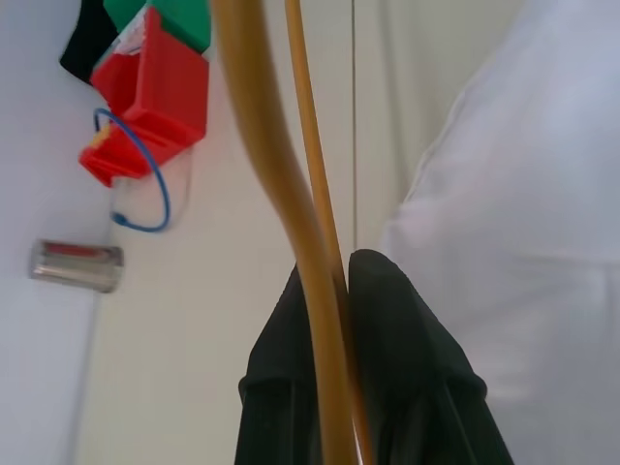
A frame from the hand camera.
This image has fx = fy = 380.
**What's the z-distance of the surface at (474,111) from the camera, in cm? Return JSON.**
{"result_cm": 18.1}

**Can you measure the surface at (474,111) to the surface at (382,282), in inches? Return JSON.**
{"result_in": 5.6}

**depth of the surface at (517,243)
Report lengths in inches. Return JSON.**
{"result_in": 6.3}

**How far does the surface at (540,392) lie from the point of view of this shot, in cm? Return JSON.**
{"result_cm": 14.6}

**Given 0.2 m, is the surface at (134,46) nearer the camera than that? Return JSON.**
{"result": false}

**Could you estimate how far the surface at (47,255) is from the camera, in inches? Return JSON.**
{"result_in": 16.8}

